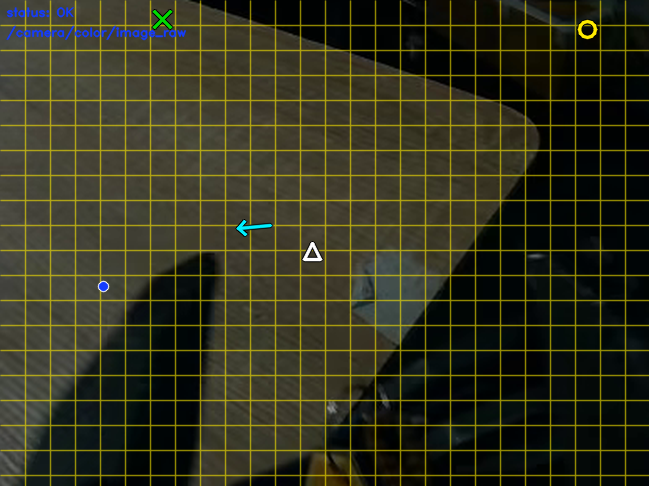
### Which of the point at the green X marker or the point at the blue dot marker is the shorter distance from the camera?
The point at the blue dot marker.

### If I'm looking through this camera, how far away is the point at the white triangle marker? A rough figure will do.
0.30m.

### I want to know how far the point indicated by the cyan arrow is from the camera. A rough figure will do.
0.31m.

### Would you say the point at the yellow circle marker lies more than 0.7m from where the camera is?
Yes.

